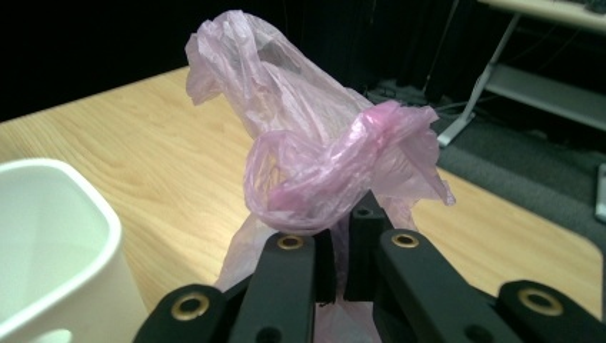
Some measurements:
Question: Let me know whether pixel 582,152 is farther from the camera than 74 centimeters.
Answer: yes

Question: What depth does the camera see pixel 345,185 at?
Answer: about 8 centimeters

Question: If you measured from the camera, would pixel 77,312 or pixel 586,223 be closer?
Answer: pixel 77,312

